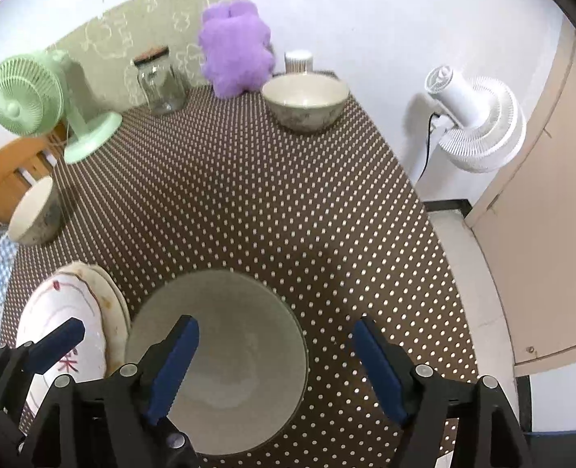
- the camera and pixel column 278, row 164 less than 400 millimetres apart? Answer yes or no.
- yes
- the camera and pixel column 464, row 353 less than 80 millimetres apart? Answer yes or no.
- no
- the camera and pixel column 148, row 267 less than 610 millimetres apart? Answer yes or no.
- yes
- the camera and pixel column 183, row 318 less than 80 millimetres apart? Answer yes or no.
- no
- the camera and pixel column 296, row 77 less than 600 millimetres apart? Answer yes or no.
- yes
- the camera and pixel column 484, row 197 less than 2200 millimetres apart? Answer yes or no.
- yes
